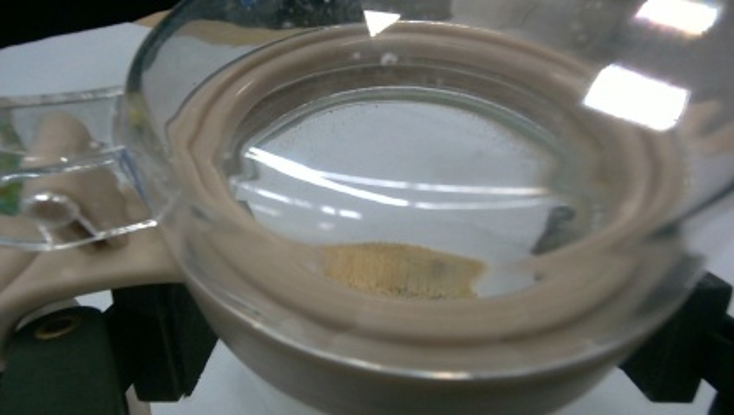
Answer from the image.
Query: Is the spot at pixel (x=104, y=51) in excess of 60 cm from the lens?
Result: No.
Query: Please determine whether the spot at pixel (x=115, y=63) is closer to the camera than the spot at pixel (x=232, y=376).
Result: No.
Query: I want the one farther from the camera, the spot at pixel (x=632, y=395) or the spot at pixel (x=134, y=327).
Result: spot at pixel (x=632, y=395)
